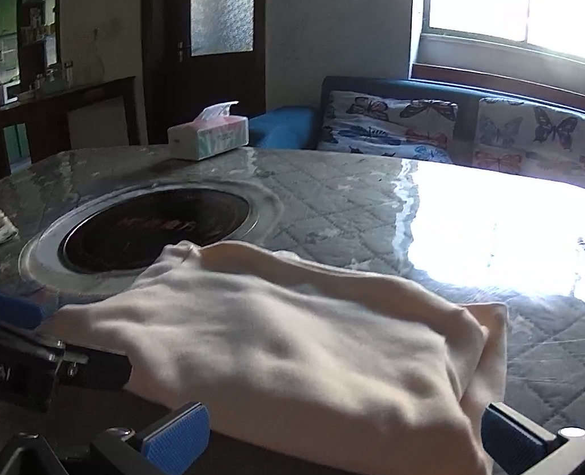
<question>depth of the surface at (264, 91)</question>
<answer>About 2.28 m</answer>
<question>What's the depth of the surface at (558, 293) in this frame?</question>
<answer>About 0.31 m</answer>
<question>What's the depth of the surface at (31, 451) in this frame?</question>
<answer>About 0.06 m</answer>
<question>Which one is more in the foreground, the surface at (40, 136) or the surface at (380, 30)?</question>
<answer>The surface at (380, 30)</answer>
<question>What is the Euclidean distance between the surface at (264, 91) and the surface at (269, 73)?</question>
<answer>About 0.11 m</answer>
